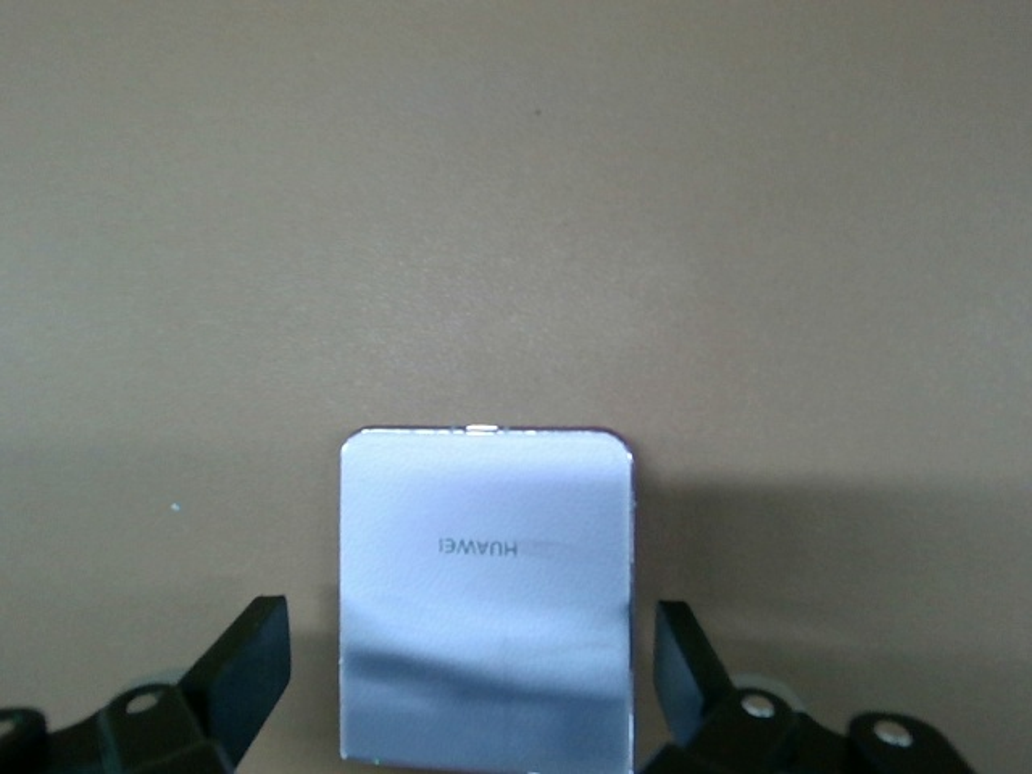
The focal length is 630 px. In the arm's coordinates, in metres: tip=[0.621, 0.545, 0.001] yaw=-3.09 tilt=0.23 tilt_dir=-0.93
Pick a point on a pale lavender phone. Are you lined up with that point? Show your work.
Pale lavender phone: pixel (484, 597)
Spot straight below the gripper: (478, 616)
Gap right in the image ≈ 0.004 m
Gap up in the image ≈ 0.009 m
Image right, in the arm's axes = (cos(yaw), sin(yaw)) = (cos(-3.09), sin(-3.09)) = (-0.999, -0.052)
Image up, in the arm's axes = (-sin(yaw), cos(yaw)) = (0.052, -0.999)
Move = gap right · image right + gap up · image up = 0.004 · (-0.999, -0.052) + 0.009 · (0.052, -0.999) = (-0.004, -0.009) m
New position = tip + move = (0.621, 0.545) + (-0.004, -0.009) = (0.617, 0.536) m
Distance to move = √((-0.004)² + (-0.009)²) = 0.010 m
Lined up (within 0.02 m)? 0.010 < 0.02, so yes
